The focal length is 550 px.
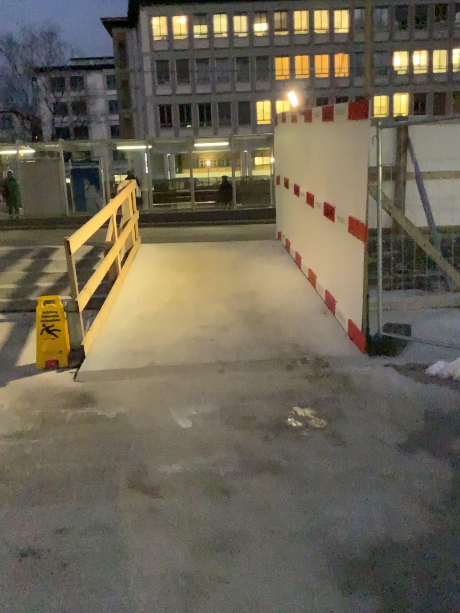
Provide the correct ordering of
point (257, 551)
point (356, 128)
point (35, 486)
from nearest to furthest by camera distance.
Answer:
1. point (257, 551)
2. point (35, 486)
3. point (356, 128)

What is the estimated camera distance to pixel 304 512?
8.36ft

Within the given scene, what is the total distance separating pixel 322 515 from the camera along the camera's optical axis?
2.52 metres

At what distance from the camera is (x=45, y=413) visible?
3.80 meters

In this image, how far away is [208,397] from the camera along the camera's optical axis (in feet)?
13.0

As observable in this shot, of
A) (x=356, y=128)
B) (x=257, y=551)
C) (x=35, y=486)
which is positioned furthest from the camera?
(x=356, y=128)

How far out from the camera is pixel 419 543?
90.5 inches

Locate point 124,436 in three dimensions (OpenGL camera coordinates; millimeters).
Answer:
(-645, -796, -3393)

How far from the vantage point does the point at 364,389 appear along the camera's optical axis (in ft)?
13.0

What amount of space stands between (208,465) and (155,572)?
0.86 meters

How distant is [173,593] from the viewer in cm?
209

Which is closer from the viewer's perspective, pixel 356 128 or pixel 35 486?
pixel 35 486

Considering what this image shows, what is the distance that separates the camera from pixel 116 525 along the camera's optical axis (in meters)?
2.51

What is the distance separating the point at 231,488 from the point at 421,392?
1758mm

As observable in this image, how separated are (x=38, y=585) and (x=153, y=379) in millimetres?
2252

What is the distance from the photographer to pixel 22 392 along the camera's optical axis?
4224 mm

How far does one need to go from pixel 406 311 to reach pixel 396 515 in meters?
2.71

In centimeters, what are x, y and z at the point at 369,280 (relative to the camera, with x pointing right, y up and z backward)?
(123, 23, -483)

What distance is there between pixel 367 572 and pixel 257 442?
121 cm

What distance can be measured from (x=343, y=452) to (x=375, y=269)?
7.02 feet

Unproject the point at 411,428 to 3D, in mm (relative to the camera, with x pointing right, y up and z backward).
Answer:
(1094, -738, -3328)
